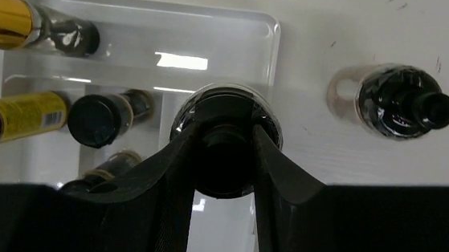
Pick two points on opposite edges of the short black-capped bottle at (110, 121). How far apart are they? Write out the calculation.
Actual span ~ 3.6 cm
Edge pixels: (108, 94), (113, 140)
Span in pixels = sqrt((113 - 108)**2 + (140 - 94)**2) = 46 px
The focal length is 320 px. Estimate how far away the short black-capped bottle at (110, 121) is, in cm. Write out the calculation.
Depth = focal length * actual span / span in pixels = 320 * 3.6 / 46 = 25.0 cm
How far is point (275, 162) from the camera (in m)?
0.095
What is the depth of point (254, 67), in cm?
34.2
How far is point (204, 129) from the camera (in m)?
0.144
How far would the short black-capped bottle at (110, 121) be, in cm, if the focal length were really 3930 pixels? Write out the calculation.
Depth = focal length * actual span / span in pixels = 3930 * 3.6 / 46 = 307.6 cm
